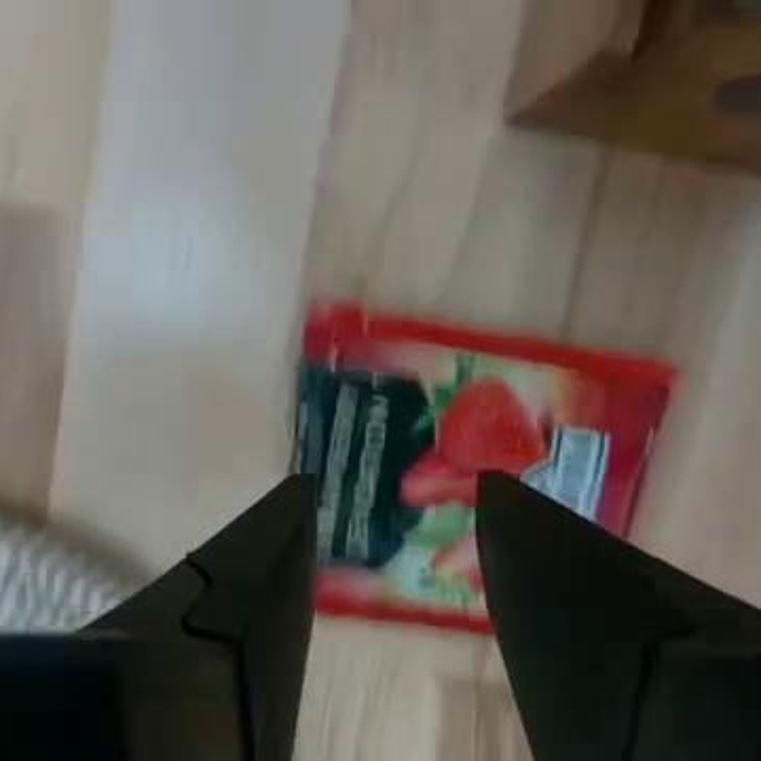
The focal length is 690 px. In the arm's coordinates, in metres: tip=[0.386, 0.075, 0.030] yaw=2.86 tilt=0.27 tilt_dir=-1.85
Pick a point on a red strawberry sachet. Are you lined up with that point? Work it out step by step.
Red strawberry sachet: pixel (434, 402)
Going straight down, the gripper lands at: (388, 470)
Offset right in the image ≈ 0.010 m
Offset up in the image ≈ 0.013 m
Image right, in the arm's axes = (cos(yaw), sin(yaw)) = (cos(2.86), sin(2.86)) = (-0.961, 0.278)
Image up, in the arm's axes = (-sin(yaw), cos(yaw)) = (-0.278, -0.961)
Move = offset right · image right + offset up · image up = 0.010 · (-0.961, 0.278) + 0.013 · (-0.278, -0.961) = (-0.013, -0.010) m
Goal = tip + move = (0.386, 0.075) + (-0.013, -0.010) = (0.373, 0.065) m
Length of the move = √((-0.013)² + (-0.010)²) = 0.016 m
Lined up (within 0.02 m)? 0.016 < 0.02, so yes
